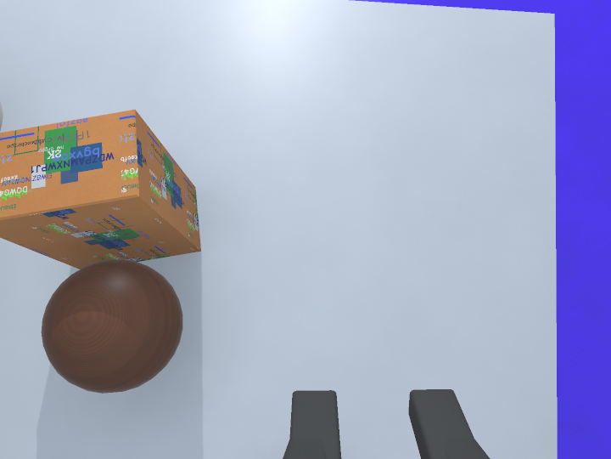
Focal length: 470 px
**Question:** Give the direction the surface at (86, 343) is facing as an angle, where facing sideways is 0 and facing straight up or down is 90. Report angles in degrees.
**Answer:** roughly 67°

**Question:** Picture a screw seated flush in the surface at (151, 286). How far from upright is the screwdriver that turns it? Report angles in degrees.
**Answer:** roughly 62°

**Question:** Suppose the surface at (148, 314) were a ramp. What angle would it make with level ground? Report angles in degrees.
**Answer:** roughly 50°

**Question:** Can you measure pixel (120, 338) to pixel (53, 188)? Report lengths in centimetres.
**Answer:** roughly 6.8 cm

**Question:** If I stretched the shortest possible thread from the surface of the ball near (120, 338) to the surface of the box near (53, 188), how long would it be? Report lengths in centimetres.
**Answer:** roughly 0.7 cm

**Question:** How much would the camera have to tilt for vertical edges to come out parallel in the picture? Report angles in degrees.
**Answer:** roughly 73°

